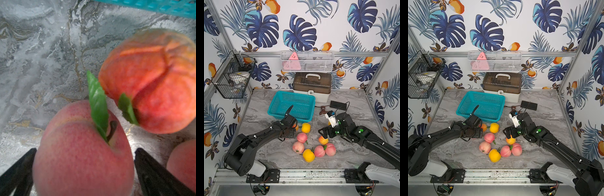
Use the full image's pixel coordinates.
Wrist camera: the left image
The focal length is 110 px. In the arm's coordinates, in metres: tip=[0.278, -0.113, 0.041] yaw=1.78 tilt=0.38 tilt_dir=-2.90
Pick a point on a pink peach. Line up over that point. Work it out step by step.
Pink peach: at (78, 169)
Going straight down, the gripper lands at: (87, 154)
Error right in the image ~ -0.004 m
Error up in the image ~ 0.013 m (as if seen from straight overhead; perspective puts the point's pixel below the landing spot)
Image right, in the arm's axes = (cos(yaw), sin(yaw)) = (cos(1.78), sin(1.78)) = (-0.208, 0.978)
Image up, in the arm's axes = (-sin(yaw), cos(yaw)) = (-0.978, -0.208)
Move = error right * image right + error up * image up = -0.004 * (-0.208, 0.978) + 0.013 * (-0.978, -0.208) = (-0.012, -0.007) m
Target = tip + move = (0.278, -0.113) + (-0.012, -0.007) = (0.266, -0.120) m
Distance to move = sqrt((-0.012)**2 + (-0.007)**2) = 0.014 m
Lined up already (within 0.02 m)? 0.014 < 0.02, so yes
